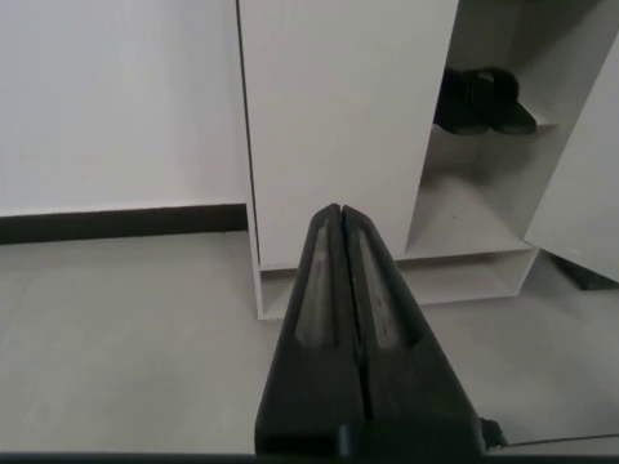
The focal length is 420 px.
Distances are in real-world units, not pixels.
The segment joining point column 471, row 41 and point column 508, row 146 has a length of 21.7 centimeters.
Checking point column 410, row 18 against point column 227, row 84, the one with less depth is point column 410, row 18.
The estimated depth of point column 436, row 209 from the camera is 85.6 centimeters.
The camera is separated from point column 508, row 146 by 83.3 centimeters.
Point column 471, row 41 lies at roughly 82.6 centimeters from the camera.
